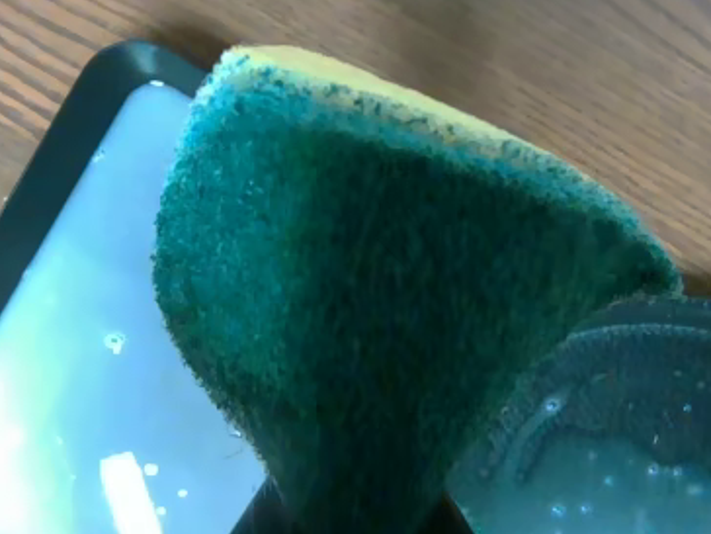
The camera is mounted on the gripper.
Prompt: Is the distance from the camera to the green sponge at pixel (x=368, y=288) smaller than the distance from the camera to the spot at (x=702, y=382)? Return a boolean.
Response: True

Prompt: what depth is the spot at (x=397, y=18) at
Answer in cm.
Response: 32.0 cm.

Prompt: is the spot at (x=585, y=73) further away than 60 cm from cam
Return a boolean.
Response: False

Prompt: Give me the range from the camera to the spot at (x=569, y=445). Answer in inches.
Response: 12.6 in.

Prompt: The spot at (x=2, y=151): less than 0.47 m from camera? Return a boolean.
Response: True

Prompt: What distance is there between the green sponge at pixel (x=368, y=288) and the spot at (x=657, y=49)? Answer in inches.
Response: 13.1 in.

